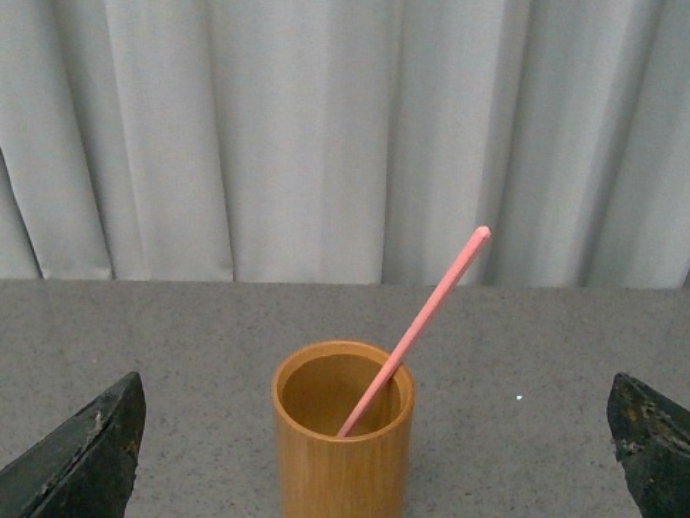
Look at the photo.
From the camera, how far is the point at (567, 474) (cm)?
42.7 cm
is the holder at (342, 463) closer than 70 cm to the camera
yep
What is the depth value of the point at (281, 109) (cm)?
55.7 cm
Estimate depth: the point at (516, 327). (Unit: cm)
58.4 cm
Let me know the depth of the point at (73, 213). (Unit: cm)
59.0 cm
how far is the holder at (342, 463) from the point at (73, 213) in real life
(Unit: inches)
17.3 in
